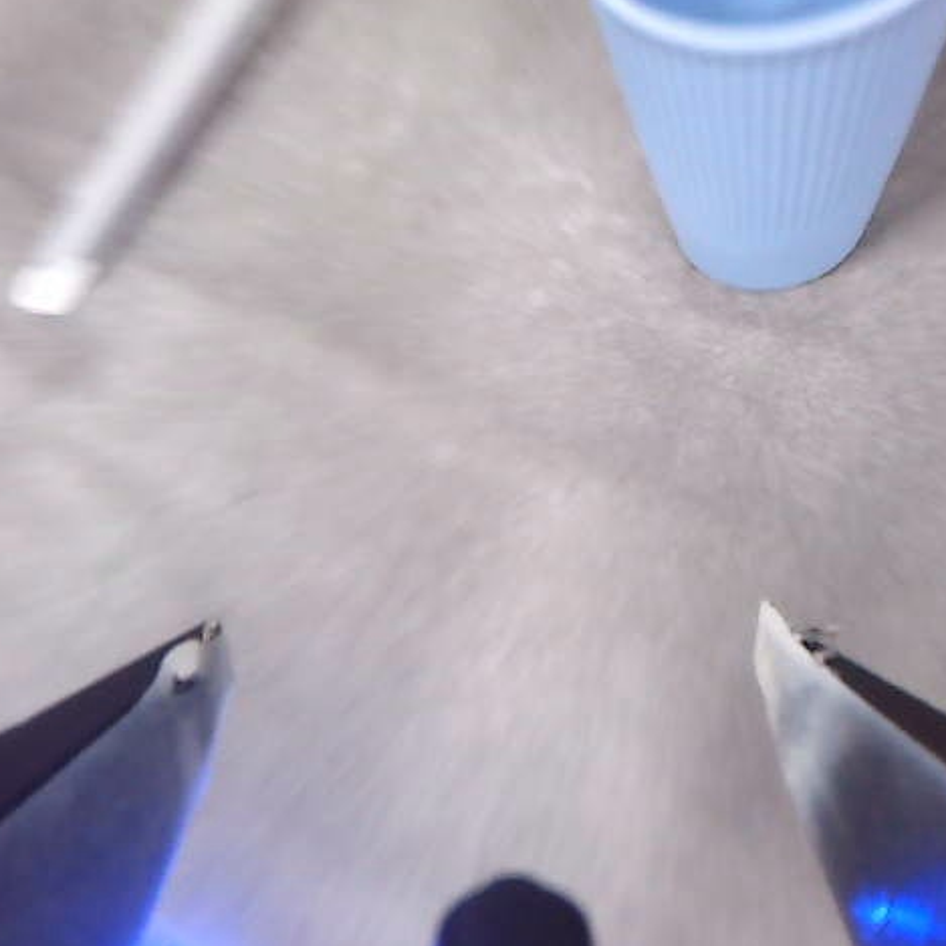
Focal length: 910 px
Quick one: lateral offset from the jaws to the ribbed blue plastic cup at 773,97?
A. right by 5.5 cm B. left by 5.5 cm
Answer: A
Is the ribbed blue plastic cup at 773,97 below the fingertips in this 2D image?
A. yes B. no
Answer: B
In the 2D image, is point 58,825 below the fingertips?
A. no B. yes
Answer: B
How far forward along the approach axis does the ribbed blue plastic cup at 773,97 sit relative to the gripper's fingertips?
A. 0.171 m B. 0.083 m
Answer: B
